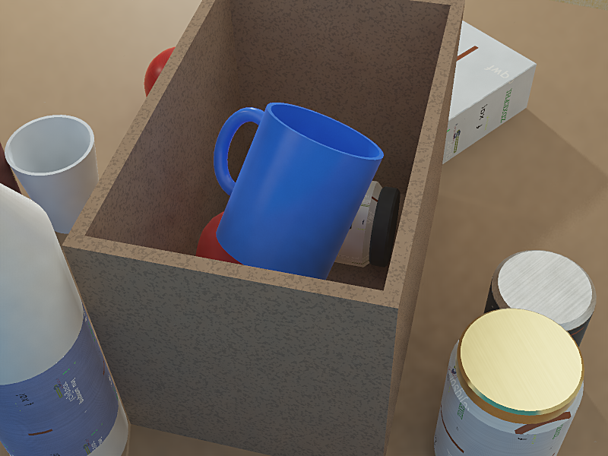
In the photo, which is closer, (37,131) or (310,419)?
(310,419)

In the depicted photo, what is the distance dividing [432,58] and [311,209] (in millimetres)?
222

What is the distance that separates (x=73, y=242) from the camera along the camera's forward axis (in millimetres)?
489

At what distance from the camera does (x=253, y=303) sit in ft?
1.586

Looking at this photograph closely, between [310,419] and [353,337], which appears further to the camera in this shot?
[310,419]

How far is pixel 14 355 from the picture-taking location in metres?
0.483

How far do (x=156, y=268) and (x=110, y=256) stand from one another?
28 millimetres

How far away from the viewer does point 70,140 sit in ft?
2.548

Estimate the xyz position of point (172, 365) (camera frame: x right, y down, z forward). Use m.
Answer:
(-0.090, 0.094, 0.565)

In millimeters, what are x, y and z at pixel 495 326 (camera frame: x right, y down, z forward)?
(126, 65, 546)

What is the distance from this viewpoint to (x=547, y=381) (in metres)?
0.518

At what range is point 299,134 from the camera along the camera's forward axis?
1.677 ft

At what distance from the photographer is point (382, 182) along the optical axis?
2.623 feet

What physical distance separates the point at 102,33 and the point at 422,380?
1.928ft

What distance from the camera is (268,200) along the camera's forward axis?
52.8 cm

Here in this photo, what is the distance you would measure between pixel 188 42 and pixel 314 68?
0.139 metres

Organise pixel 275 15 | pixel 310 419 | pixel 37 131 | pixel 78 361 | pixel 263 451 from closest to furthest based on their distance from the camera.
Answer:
pixel 78 361 < pixel 310 419 < pixel 263 451 < pixel 275 15 < pixel 37 131
